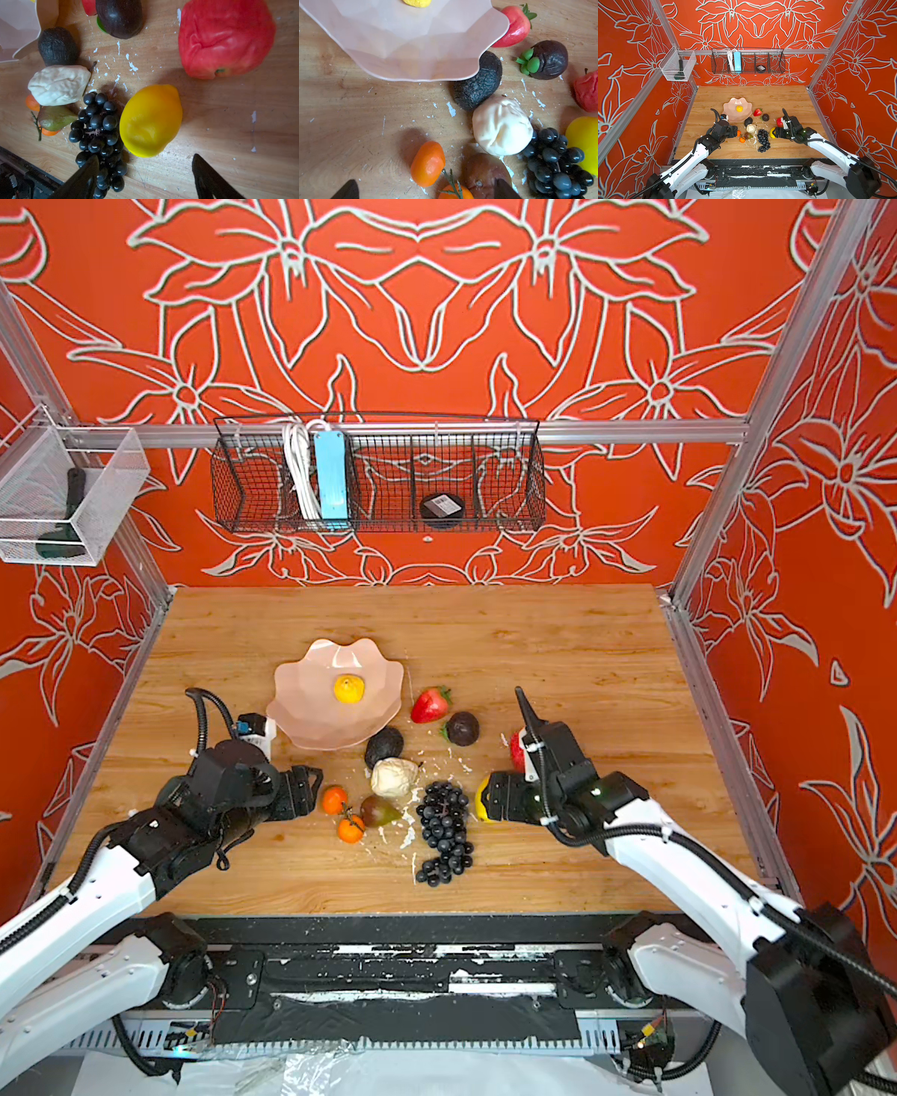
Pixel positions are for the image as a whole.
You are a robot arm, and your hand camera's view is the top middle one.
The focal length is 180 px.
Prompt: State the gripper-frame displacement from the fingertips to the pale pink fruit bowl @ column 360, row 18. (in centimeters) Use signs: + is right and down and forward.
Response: -7.8, -6.2, +16.9

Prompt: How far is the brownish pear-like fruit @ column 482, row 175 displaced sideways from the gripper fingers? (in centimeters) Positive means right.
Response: +6.2

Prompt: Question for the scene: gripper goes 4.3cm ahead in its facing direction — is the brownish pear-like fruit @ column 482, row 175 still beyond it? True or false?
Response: True

